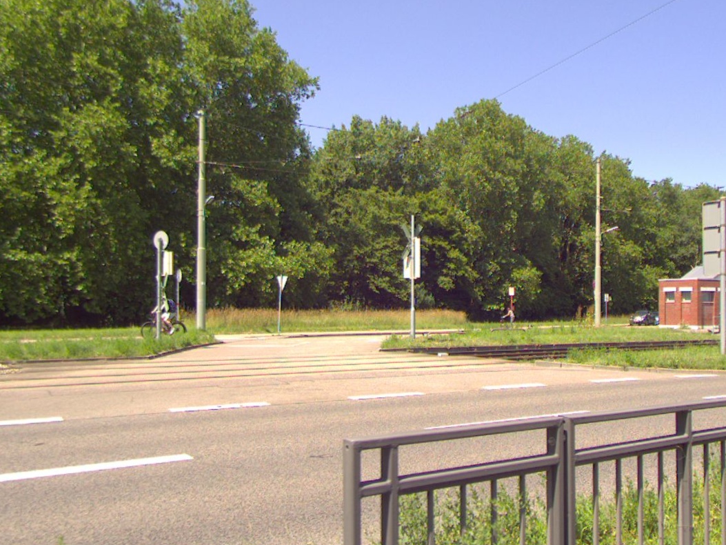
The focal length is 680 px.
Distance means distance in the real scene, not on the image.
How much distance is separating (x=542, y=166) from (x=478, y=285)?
19.5 m

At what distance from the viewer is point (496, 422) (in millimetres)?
8459

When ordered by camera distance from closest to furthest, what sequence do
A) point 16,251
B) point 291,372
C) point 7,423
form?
point 7,423 < point 291,372 < point 16,251

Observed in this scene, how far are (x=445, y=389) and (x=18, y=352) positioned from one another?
11382 millimetres

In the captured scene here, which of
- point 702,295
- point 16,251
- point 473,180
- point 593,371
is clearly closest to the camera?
point 593,371

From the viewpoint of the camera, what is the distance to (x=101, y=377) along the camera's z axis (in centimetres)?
1287

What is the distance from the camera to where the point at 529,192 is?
225 feet

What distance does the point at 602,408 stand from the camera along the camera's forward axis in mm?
9671

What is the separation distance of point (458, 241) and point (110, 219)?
35231mm

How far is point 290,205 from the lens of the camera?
51.8 meters

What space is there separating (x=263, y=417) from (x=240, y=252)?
3309 centimetres

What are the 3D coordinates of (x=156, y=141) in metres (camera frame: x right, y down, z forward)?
(-11.55, -7.03, 39.08)

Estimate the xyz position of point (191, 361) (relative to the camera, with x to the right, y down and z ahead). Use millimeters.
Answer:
(-4072, 2043, 16308)

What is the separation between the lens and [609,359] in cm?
1700

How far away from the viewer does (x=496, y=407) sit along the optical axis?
32.2 feet

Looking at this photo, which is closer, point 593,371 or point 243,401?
point 243,401

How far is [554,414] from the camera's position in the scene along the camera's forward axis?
9.13 meters

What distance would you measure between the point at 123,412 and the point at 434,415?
423 centimetres

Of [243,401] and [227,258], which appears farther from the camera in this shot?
[227,258]

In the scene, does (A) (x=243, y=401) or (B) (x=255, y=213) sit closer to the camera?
(A) (x=243, y=401)

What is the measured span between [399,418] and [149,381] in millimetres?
5415

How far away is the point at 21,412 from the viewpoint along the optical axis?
9.44 m

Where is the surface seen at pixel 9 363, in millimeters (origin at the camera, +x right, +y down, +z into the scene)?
(-7750, 1939, 15201)
